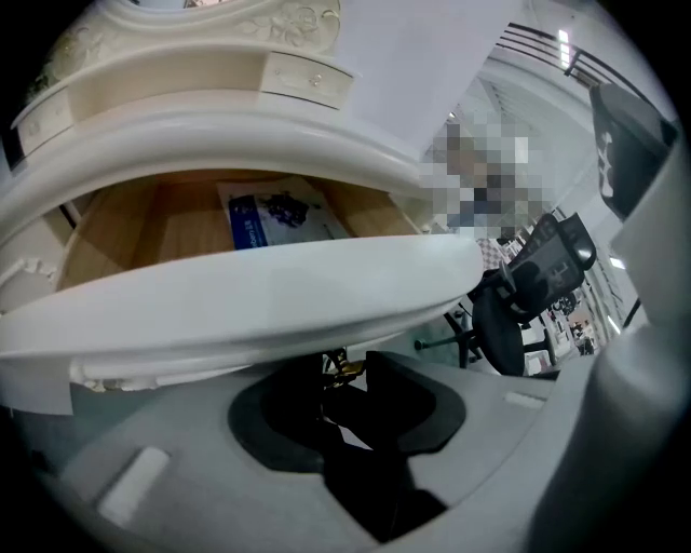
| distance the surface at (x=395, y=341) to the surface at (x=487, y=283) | 64.2 centimetres. |
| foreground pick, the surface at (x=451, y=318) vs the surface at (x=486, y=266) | The surface at (x=451, y=318). |
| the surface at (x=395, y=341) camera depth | 95.2 centimetres. |
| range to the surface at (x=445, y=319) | 126.7 centimetres. |
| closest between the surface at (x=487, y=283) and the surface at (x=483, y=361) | The surface at (x=487, y=283). |
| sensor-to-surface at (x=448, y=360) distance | 104.7 centimetres. |
